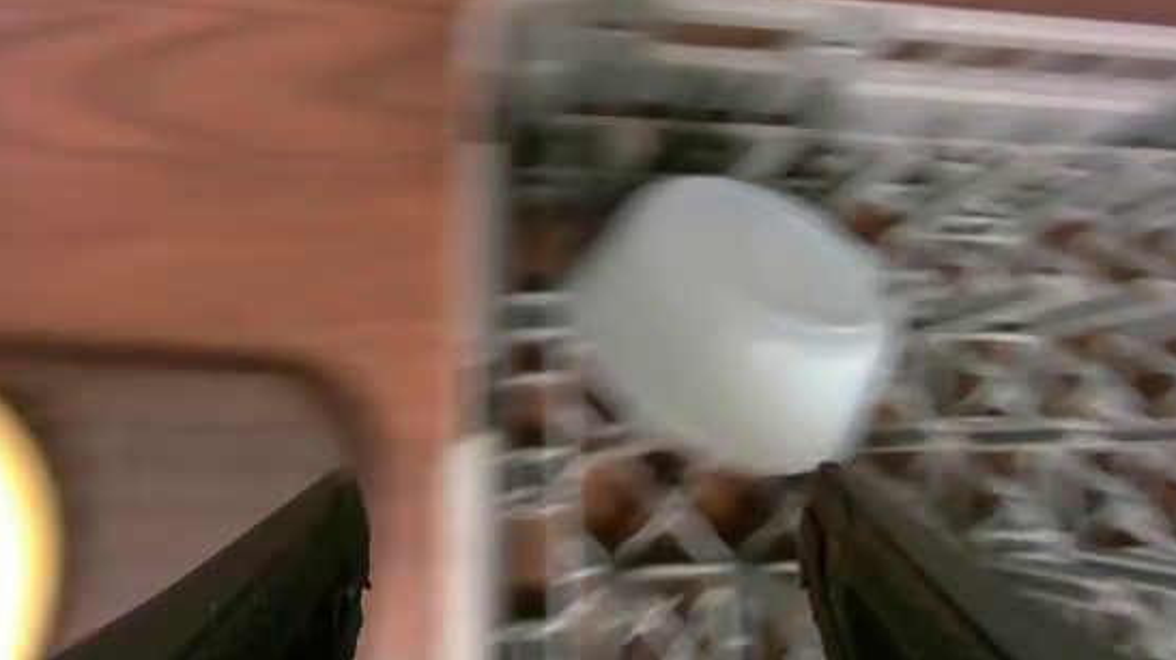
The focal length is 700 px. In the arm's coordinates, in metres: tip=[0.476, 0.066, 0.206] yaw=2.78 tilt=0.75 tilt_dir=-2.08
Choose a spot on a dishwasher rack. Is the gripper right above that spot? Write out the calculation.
Dishwasher rack: at (1033, 149)
Where the gripper would land: (508, 508)
Gap right in the picture ≈ 0.271 m
Gap up in the picture ≈ 0.182 m
Picture right, in the arm's axes = (cos(yaw), sin(yaw)) = (cos(2.78), sin(2.78)) = (-0.935, 0.354)
Picture up, in the arm's axes = (-sin(yaw), cos(yaw)) = (-0.354, -0.935)
Move = gap right * picture right + gap up * picture up = 0.271 * (-0.935, 0.354) + 0.182 * (-0.354, -0.935) = (-0.318, -0.074) m
Goal = tip + move = (0.476, 0.066) + (-0.318, -0.074) = (0.158, -0.008) m
Length of the move = sqrt((-0.318)^2 + (-0.074)^2) = 0.326 m
Lined up (within 0.02 m)? 0.326 >= 0.02, so no
